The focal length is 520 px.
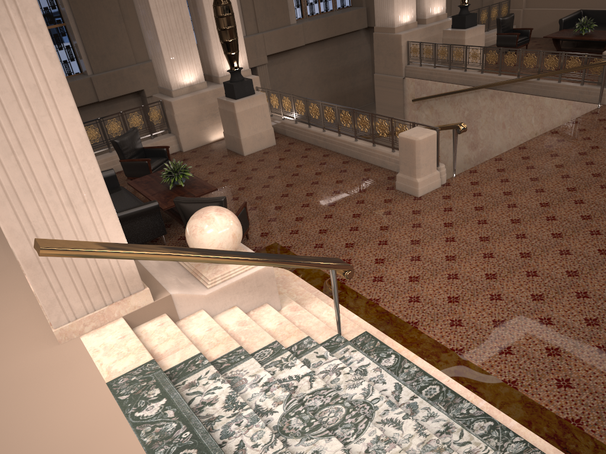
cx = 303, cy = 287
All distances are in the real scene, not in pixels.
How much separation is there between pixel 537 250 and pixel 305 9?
1644cm

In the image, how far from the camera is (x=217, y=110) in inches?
407

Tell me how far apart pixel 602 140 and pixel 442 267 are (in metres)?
4.25

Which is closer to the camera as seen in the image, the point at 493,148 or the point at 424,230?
the point at 424,230

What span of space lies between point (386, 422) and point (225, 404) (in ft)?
3.51

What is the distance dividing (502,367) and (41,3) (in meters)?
15.7

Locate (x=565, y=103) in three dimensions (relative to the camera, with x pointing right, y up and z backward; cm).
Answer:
(489, 343, -972)

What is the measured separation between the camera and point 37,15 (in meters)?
2.97

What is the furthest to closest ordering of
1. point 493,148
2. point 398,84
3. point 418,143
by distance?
point 398,84, point 493,148, point 418,143

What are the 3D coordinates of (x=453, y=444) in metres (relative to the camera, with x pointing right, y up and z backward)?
(0.98, -1.04, -3.42)

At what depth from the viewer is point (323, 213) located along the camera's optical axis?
7.17m

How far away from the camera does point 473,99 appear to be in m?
11.4

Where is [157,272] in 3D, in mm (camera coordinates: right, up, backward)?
(-1273, 127, -4551)

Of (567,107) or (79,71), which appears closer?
(567,107)

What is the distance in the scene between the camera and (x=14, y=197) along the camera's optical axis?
327 centimetres

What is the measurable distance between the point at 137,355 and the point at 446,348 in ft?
8.61

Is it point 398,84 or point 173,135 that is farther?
point 398,84

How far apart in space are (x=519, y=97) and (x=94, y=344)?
982cm

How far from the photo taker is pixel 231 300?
4549mm

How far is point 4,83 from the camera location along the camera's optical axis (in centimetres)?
301

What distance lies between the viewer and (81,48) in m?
14.7

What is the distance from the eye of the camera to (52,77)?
10.3 ft

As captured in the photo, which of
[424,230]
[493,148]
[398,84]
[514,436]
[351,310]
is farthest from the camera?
[398,84]
